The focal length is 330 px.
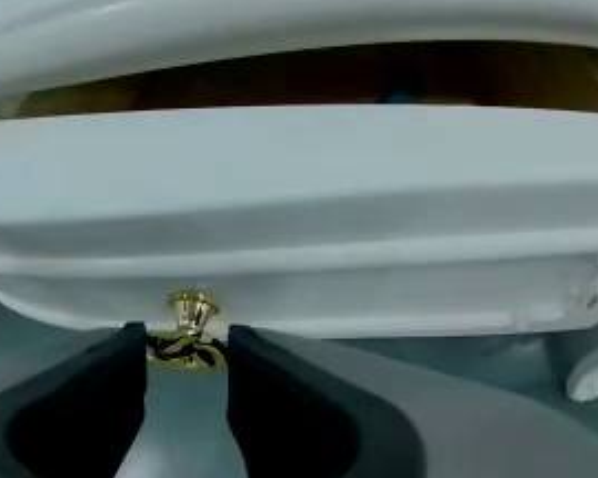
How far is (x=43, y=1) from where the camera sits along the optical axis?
0.07 m

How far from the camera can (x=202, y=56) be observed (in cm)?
8.5

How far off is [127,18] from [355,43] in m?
0.07

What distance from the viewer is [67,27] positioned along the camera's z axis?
69mm

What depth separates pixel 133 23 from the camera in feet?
0.23

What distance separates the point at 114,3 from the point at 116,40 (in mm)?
11

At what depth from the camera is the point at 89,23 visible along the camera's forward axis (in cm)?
6.9

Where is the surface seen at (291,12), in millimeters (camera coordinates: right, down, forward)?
(1, -59, 76)

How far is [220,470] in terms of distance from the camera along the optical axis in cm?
58.8

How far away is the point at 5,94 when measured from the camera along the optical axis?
3.42 inches

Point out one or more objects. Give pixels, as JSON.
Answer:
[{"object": "small gold knob", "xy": [189, 317]}]

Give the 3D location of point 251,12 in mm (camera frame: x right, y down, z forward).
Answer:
(-9, -59, 74)

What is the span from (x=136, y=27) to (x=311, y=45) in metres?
0.05

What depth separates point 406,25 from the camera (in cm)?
8.4
